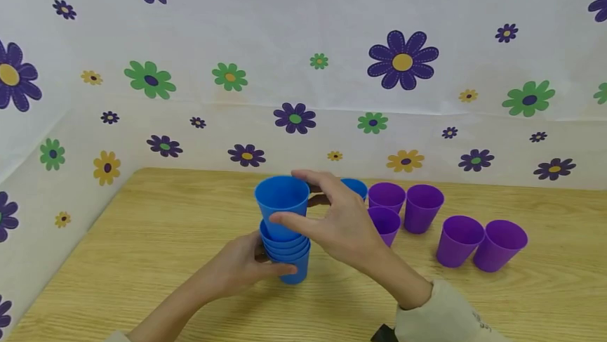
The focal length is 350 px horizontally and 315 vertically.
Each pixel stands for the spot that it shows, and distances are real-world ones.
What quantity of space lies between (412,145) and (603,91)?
302mm

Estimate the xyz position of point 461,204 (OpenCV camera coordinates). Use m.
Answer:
(0.297, 0.070, 0.619)

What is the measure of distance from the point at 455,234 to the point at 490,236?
4.8 centimetres

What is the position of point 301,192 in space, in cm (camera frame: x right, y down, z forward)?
(-0.2, 3.0, 43.4)

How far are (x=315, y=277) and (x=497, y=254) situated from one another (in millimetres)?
277

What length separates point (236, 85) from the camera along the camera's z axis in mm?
575

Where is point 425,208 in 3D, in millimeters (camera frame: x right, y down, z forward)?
(200, 68, 546)

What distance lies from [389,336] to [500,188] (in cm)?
44.4

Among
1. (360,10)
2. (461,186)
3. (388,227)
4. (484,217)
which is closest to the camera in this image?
(360,10)

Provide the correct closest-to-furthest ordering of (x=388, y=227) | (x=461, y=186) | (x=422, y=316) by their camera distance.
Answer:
(x=422, y=316), (x=388, y=227), (x=461, y=186)

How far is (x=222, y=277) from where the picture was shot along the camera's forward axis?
0.409 meters

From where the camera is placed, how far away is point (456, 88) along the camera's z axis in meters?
0.517

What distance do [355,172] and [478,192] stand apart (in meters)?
0.245

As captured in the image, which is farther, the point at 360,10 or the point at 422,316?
the point at 360,10

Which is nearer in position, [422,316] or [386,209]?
[422,316]

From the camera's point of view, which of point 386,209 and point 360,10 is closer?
point 360,10

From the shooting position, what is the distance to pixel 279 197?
0.417 m

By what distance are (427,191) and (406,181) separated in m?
0.135

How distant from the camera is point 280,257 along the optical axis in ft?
1.484

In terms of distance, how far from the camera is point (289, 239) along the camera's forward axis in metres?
0.433

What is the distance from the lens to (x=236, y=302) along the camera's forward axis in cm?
50.0

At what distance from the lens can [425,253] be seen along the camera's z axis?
21.24 inches

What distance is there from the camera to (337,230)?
346mm
